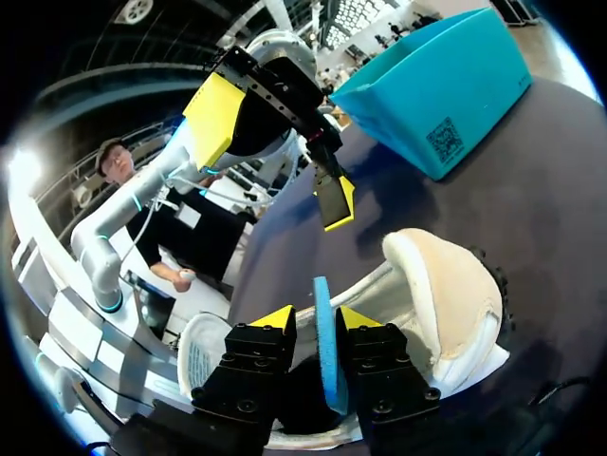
Question: I'm trying to figure out if the spot at [452, 99] or the spot at [230, 97] is closer to the camera. Which?
Options: the spot at [452, 99] | the spot at [230, 97]
Answer: the spot at [230, 97]

Question: I'm trying to figure out if the spot at [429, 177] or the spot at [369, 197] is closer to the camera. Which?
Options: the spot at [369, 197] | the spot at [429, 177]
Answer: the spot at [429, 177]

Question: I'm trying to figure out if the spot at [377, 275] or the spot at [356, 358] is closer to the camera. Which?
Options: the spot at [377, 275] | the spot at [356, 358]
Answer: the spot at [356, 358]

Question: How far back from the lens is the spot at [311, 228]?
Options: 32.8 inches | 16.9 inches | 63.7 inches | 8.7 inches
Answer: 16.9 inches

